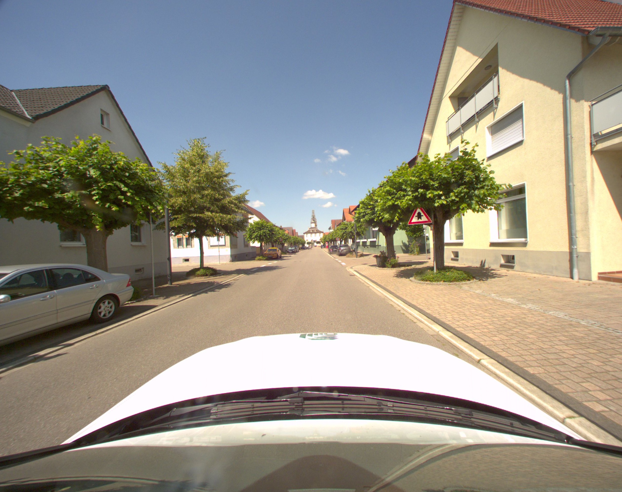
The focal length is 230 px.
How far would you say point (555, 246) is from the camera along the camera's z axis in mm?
7527

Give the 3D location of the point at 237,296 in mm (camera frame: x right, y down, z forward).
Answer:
(-2495, 1655, 7497)

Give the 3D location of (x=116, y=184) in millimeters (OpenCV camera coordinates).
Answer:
(-5853, -1751, 6869)

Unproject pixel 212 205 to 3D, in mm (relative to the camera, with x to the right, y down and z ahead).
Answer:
(-5875, -2189, 13290)

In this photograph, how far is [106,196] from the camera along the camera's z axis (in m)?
7.18

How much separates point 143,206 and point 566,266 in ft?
44.8

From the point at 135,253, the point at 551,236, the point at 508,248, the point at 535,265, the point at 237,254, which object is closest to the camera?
the point at 551,236

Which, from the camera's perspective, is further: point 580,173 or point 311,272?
point 311,272

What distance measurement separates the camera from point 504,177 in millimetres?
9386

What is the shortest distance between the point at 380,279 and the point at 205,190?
9.97 m

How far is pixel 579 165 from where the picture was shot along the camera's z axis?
675 cm

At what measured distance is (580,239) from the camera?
682cm

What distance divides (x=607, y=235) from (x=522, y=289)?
314 cm

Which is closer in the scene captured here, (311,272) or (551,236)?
(551,236)

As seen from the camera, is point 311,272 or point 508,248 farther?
point 311,272

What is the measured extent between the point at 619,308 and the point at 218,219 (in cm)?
1387

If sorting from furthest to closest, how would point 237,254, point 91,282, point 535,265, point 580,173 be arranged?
point 237,254 > point 535,265 > point 580,173 > point 91,282

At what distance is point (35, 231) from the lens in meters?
8.38

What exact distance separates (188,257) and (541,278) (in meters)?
30.3

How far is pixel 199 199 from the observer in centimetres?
1298

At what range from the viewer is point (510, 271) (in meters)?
8.92

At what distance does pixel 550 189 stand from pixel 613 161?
4.48ft

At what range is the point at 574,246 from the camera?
6.88 m
